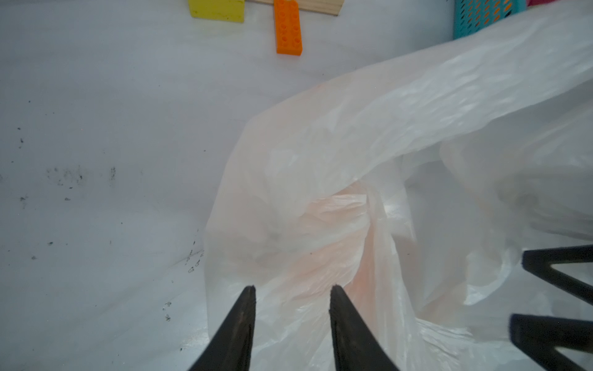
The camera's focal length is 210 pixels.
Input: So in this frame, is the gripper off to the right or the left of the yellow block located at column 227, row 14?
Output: right
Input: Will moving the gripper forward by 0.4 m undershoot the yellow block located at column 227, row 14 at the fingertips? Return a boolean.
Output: False
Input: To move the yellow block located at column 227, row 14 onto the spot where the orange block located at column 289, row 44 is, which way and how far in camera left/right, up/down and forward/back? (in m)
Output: right by 0.072, down by 0.024, forward by 0.014
